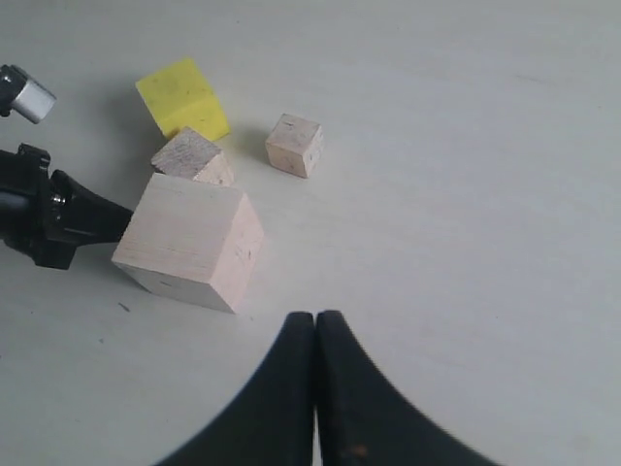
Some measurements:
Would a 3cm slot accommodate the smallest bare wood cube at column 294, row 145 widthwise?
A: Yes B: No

B: No

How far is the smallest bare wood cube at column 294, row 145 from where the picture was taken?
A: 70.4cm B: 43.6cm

B: 43.6cm

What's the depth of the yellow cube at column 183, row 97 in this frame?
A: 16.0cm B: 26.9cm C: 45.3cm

C: 45.3cm

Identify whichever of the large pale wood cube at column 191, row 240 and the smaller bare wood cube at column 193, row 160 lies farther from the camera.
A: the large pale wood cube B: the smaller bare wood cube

B: the smaller bare wood cube

